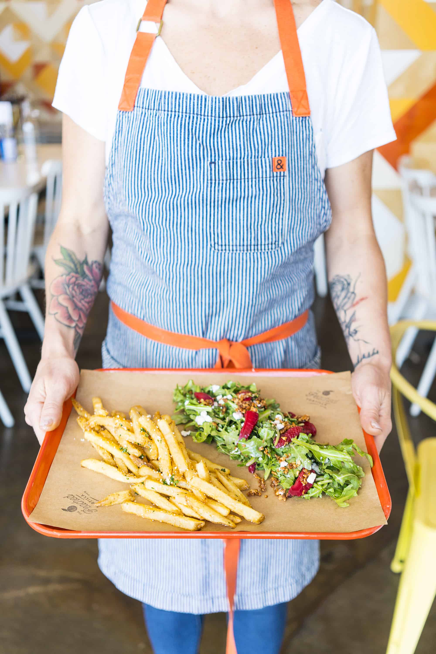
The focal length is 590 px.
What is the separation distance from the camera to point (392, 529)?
2.46 meters

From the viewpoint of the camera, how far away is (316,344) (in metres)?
1.51

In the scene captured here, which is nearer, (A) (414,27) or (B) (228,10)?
(B) (228,10)

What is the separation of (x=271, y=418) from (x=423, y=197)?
231 cm

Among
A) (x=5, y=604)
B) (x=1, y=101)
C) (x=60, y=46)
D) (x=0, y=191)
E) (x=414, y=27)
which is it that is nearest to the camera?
(x=5, y=604)

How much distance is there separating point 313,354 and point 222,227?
0.45m

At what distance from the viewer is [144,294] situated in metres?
1.26

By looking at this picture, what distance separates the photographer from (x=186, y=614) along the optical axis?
1.33 metres

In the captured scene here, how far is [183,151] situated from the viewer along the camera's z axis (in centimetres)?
114

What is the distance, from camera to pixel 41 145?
15.0 ft

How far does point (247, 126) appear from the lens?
3.74 feet

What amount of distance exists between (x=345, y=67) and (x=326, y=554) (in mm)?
1864

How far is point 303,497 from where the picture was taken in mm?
955

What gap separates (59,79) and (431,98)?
3.27m

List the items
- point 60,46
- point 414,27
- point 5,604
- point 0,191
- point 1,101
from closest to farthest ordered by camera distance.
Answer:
1. point 5,604
2. point 0,191
3. point 414,27
4. point 1,101
5. point 60,46

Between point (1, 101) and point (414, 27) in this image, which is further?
point (1, 101)

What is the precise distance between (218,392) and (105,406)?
0.23m

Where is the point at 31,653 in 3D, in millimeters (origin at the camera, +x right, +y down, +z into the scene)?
(-619, 1083, 1943)

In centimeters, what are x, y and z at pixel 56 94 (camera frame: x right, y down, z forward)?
(-32, -46, 117)

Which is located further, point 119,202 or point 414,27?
point 414,27

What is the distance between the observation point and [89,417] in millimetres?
1084

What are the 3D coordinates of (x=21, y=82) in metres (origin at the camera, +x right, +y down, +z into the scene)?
(-1.83, -2.28, 5.46)

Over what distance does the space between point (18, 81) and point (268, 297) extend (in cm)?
515
